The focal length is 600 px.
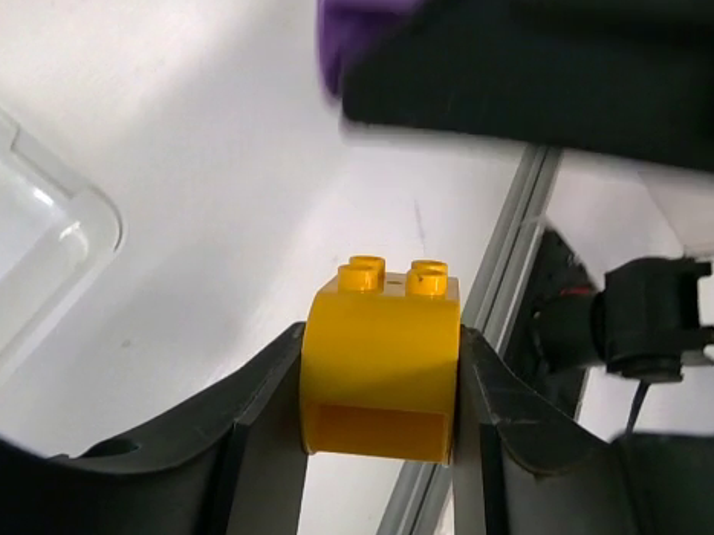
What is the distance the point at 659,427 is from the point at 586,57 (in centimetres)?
65.6

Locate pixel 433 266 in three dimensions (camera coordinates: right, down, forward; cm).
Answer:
(1.8, 0.0, 14.1)

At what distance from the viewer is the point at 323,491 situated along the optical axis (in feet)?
1.166

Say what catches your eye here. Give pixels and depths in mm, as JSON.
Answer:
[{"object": "rounded orange brick", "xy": [381, 376], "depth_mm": 123}]

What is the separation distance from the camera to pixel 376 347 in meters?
0.124

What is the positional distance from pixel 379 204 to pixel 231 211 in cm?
11.8

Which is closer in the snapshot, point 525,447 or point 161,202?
point 525,447

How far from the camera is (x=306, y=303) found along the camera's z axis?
1.218ft

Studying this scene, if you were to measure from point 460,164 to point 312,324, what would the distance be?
393 mm

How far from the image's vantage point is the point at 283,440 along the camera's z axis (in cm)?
11.6

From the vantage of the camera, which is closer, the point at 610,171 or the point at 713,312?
the point at 713,312

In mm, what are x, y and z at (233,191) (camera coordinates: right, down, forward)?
(-71, -43, 352)

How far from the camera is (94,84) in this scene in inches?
12.25

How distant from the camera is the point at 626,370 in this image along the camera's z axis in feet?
1.411

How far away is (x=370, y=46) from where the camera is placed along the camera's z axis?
0.111 meters

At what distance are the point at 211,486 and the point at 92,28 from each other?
1.006ft

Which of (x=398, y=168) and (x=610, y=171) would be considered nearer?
(x=398, y=168)

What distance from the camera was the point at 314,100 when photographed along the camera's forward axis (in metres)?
0.403
